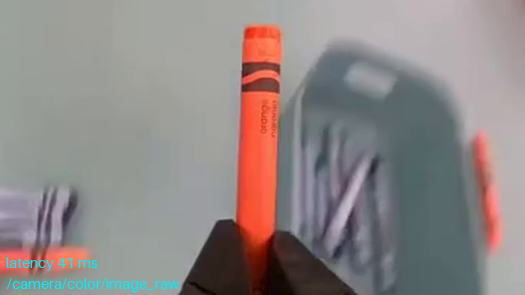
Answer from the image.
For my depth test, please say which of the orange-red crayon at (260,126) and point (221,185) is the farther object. point (221,185)
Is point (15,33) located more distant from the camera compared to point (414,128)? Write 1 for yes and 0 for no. 0
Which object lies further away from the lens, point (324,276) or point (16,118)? point (16,118)
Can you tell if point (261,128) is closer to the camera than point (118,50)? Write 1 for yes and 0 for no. 1
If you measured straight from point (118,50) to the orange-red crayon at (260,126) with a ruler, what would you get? roughly 0.205 metres
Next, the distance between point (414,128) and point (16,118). roughly 0.246 metres
